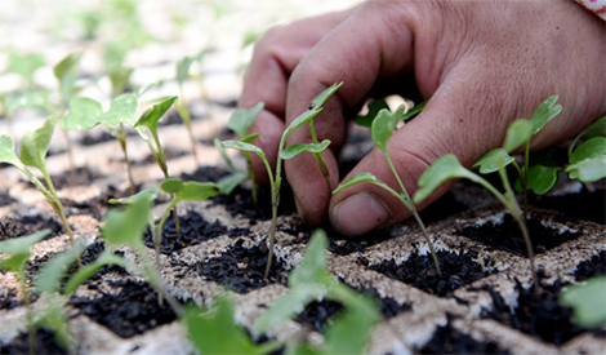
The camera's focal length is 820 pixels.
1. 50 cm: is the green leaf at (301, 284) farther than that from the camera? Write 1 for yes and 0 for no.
0
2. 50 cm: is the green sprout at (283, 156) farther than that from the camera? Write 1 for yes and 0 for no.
0
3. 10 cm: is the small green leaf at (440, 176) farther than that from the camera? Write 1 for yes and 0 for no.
1
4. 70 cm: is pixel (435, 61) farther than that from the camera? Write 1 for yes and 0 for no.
0
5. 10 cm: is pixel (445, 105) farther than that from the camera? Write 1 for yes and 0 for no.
1
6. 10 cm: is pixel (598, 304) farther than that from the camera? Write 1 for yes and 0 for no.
1
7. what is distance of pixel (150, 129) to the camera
28.7 cm.
